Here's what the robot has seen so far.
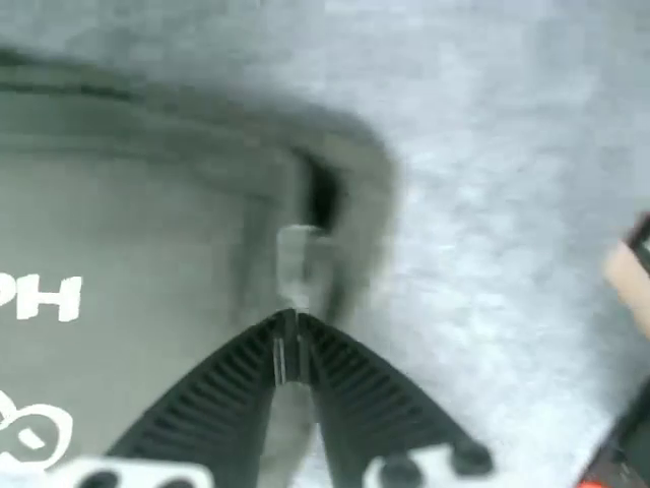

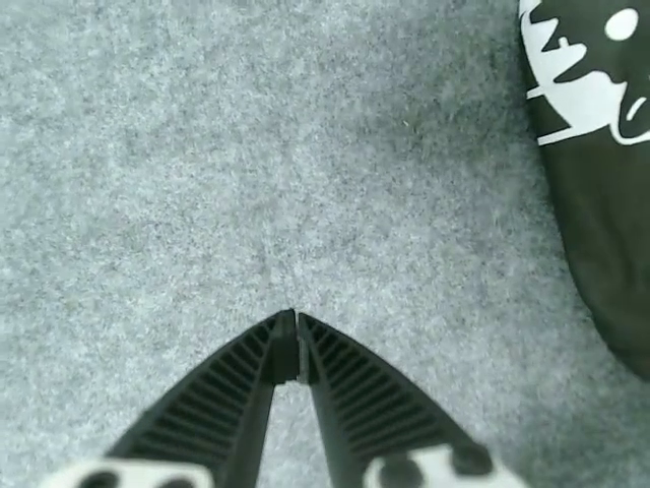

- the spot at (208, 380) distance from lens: 10.0 centimeters.
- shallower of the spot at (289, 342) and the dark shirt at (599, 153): The spot at (289, 342).
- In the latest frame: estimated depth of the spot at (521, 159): 20.4 centimeters.
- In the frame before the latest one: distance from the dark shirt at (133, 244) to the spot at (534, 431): 20.4 centimeters.
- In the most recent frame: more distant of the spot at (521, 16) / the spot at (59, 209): The spot at (59, 209).
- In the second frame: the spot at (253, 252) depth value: 22.5 centimeters.
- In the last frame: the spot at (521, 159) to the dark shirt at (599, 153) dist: 3.0 centimeters.
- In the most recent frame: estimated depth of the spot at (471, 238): 21.2 centimeters.
